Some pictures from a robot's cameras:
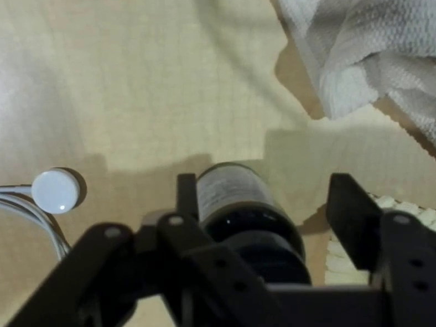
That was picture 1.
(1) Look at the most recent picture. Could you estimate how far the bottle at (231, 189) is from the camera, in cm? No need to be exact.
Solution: 20
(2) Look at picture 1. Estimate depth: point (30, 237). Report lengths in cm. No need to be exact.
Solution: 25
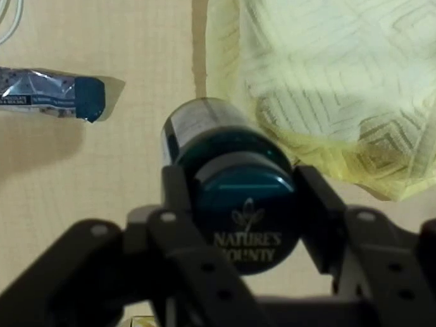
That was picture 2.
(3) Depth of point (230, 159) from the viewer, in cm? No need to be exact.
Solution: 16
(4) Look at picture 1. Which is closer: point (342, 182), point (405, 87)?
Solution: point (342, 182)
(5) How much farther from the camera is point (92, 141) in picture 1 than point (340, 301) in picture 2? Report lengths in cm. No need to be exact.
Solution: 14
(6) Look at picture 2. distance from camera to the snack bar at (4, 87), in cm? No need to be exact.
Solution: 36
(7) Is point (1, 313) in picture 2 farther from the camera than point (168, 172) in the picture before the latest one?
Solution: No.
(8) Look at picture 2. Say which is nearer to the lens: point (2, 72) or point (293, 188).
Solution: point (293, 188)
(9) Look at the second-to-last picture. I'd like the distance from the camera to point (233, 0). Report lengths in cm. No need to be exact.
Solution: 23
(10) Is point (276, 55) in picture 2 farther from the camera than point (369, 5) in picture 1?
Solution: Yes.
